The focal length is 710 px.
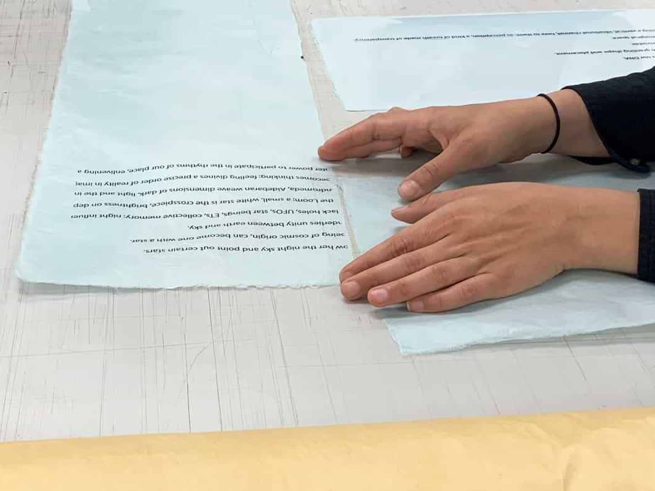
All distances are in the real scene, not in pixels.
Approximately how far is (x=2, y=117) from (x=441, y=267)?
19.0 inches

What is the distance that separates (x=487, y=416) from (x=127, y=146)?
433 millimetres

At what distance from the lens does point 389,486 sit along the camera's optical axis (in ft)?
1.39

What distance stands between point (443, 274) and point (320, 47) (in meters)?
0.42

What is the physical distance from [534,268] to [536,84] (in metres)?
0.33

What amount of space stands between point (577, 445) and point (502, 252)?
0.18 m

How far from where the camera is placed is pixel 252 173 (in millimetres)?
684

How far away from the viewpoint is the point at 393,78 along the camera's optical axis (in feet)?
2.76

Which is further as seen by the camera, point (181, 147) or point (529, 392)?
point (181, 147)

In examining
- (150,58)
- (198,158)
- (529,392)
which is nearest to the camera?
(529,392)

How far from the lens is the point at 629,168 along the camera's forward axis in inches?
28.6

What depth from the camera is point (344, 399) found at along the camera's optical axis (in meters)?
0.50

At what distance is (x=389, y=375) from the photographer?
520 millimetres

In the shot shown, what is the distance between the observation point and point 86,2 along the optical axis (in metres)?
0.92

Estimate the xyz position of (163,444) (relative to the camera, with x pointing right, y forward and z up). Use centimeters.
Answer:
(-10, 44, -12)

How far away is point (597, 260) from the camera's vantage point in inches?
23.8

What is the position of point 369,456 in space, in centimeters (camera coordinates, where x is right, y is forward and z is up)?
(3, 44, -13)

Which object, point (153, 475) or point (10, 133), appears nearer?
point (153, 475)

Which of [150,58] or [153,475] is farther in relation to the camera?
[150,58]

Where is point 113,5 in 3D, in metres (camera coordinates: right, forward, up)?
(-0.28, 0.92, 0.31)

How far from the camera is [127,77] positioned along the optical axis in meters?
0.80

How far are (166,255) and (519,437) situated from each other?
0.31 metres

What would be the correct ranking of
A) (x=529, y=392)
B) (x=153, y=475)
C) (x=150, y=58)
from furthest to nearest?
(x=150, y=58) → (x=529, y=392) → (x=153, y=475)
